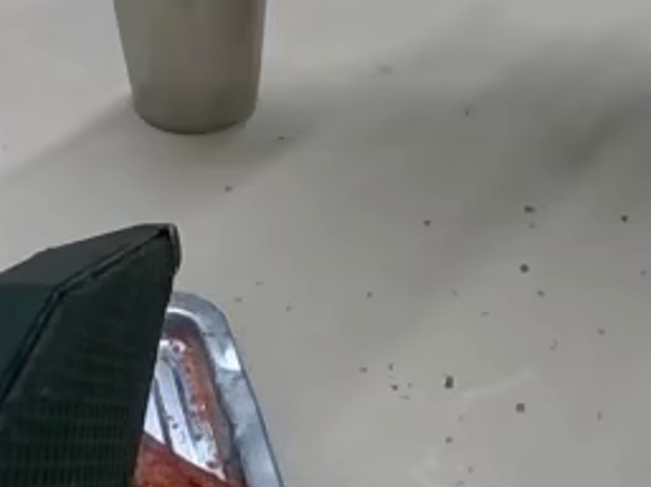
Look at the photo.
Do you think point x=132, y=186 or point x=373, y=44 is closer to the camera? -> Point x=132, y=186
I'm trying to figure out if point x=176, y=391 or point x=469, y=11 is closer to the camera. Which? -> Point x=176, y=391
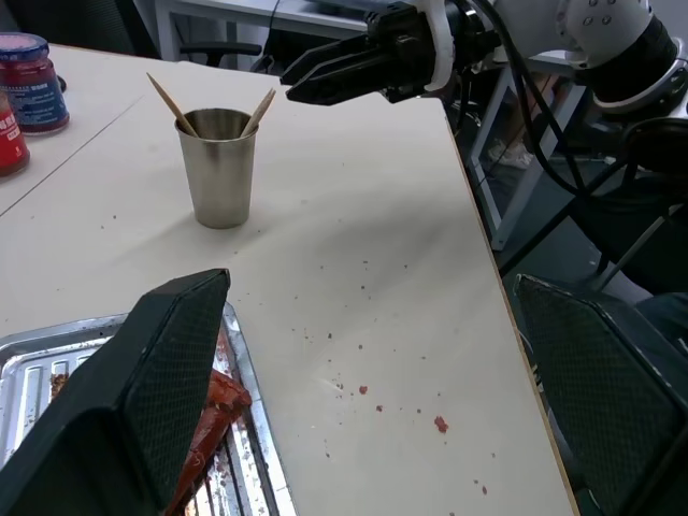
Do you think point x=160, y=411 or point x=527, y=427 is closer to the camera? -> Point x=160, y=411
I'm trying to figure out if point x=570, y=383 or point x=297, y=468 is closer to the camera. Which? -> Point x=570, y=383
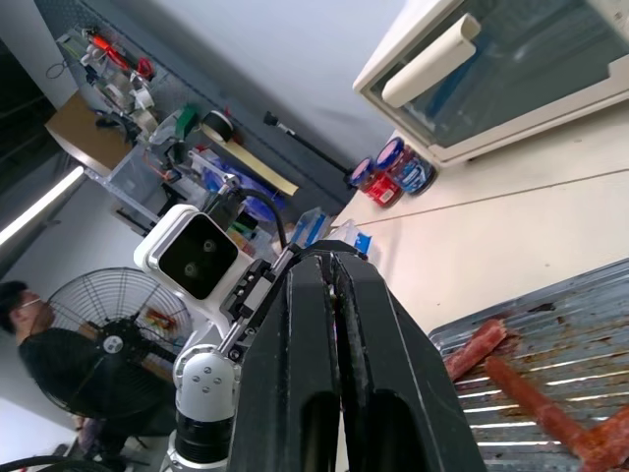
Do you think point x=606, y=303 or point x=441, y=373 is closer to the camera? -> Point x=441, y=373
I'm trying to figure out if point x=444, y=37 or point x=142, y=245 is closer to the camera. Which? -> Point x=142, y=245
